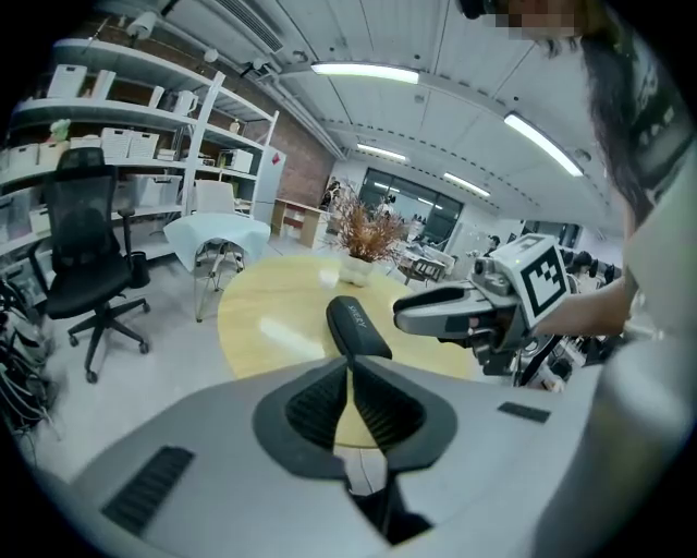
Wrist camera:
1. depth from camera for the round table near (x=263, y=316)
0.26m
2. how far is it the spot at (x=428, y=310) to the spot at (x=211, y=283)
1.81m
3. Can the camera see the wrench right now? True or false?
false
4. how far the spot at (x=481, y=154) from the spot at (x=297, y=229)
4.05m
